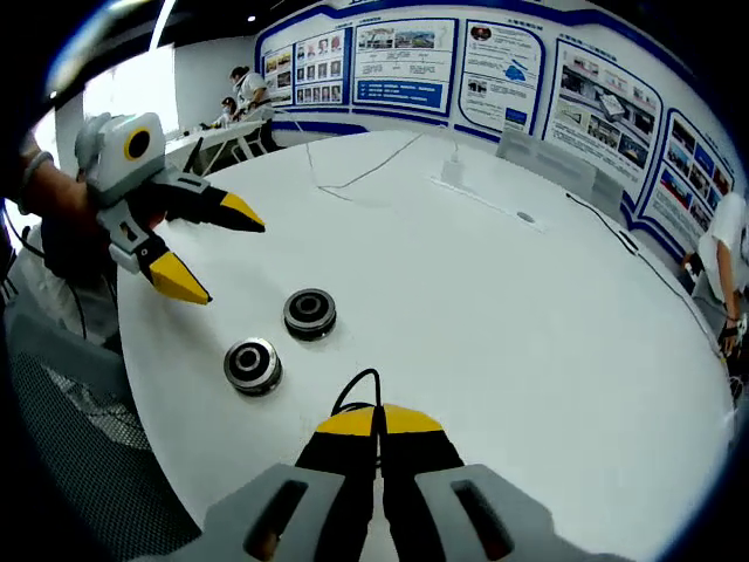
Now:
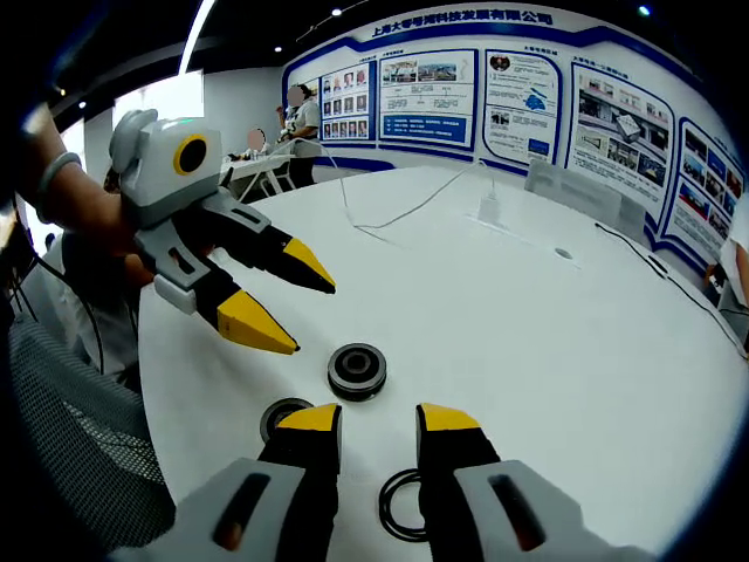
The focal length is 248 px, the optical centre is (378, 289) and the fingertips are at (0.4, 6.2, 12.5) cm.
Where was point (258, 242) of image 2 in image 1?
[200, 201]
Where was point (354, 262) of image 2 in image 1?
[314, 219]
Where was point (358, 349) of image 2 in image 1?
[311, 294]
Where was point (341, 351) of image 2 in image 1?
[295, 296]
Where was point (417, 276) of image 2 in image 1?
[373, 231]
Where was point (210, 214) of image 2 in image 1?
[160, 186]
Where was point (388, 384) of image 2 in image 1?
[338, 324]
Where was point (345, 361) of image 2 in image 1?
[299, 303]
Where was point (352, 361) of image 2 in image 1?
[305, 303]
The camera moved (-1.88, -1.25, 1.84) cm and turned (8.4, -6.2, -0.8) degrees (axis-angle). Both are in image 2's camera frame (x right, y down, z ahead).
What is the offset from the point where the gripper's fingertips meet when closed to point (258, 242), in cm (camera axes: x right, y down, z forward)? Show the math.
Match in image 1: (200, 201)
Lens distortion: noticeable, but triangulation still works here
Corrected for the turn = (200, 201) rotated by (-8.4, 6.2, 0.8) degrees = (244, 242)
Shift in x = 244 − 258 = -14 px
Pixels from centre = 244 − 378 = -134 px
Depth = (focal length × move right − pixels from centre × move ahead) / shift = (248 × (-1.88) − (-134) × 1.84) / (-14) = (-466.24 − (-246.56)) / (-14) = -219.68 / (-14) = 15.7 cm
Right of the camera ≈ -8.5 cm
Down from the camera ≈ -3.3 cm
Offset = (right, down, depth) − fingertips = (-8.5, -3.3, 15.7) − (0.4, 6.2, 12.5) = (-8.9, -9.5, 3.2) cm
Is that point where the fingertips would close? no
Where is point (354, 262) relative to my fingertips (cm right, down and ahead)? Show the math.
Match in image 1: (314, 219)
Lens distortion: too large to triangulate
Depth ≈ 31.8 cm
Right of the camera = (x − centre x) × depth / focal length = (354 − 378) × 31.8 / 248 = -3.1 cm
Down from the camera = (y − centre y) × depth / focal length = (262 − 289) × 31.8 / 248 = -3.5 cm
Offset = (right, down, depth) − fingertips = (-3.1, -3.5, 31.8) − (0.4, 6.2, 12.5) = (-3.5, -9.7, 19.3) cm
Is that point where the fingertips would close? no
